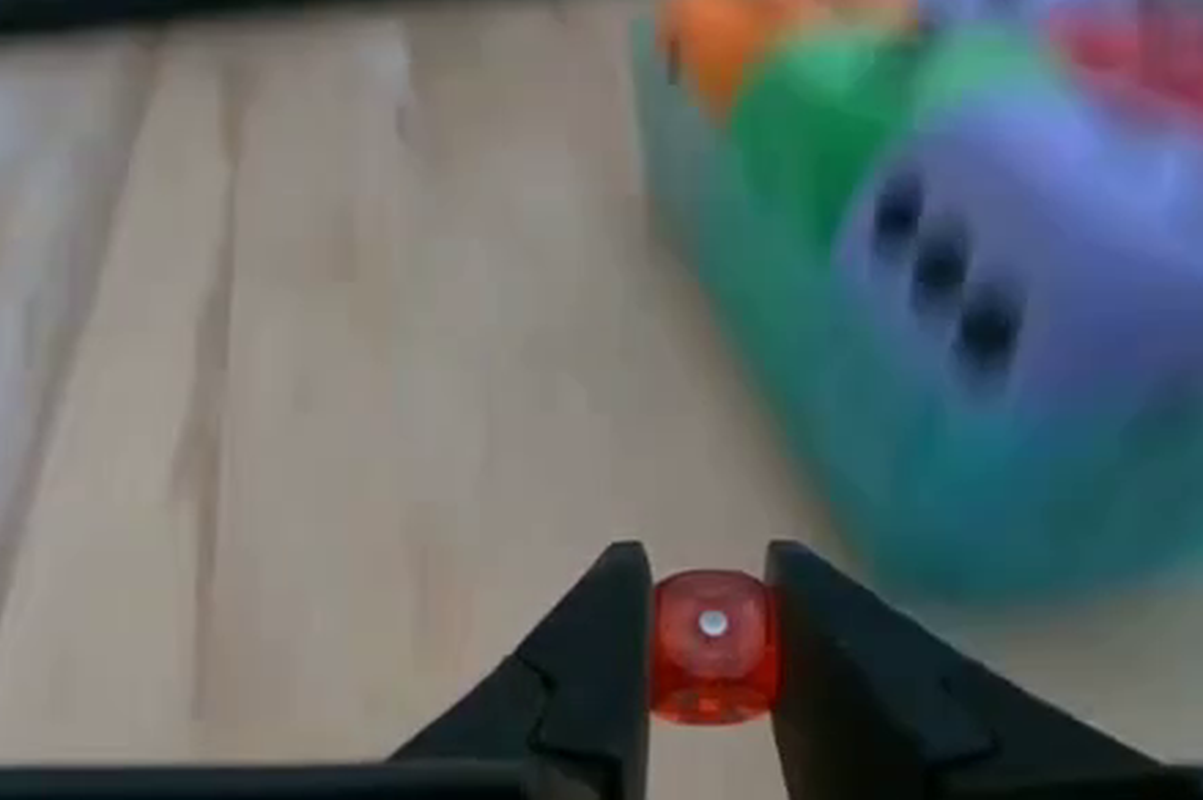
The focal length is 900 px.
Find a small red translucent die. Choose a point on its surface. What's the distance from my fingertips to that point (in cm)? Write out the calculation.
Where the fingertips would meet: at (702, 586), depth ≈ 10.9 cm
Small red translucent die: at (711, 650), depth ≈ 9.2 cm
Forward = object depth - fingertip depth = 9.2 - 10.9 = -1.7 cm
Right of the fingertips ≈ -0.1 cm
Down from the fingertips ≈ 0.4 cm
Straight-line distance = √(forward² + right² + down²) = √((-1.7)² + (-0.1)² + 0.4²) = 1.7 cm
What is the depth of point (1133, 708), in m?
0.18
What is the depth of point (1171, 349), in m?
0.15
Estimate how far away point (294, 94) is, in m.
0.47
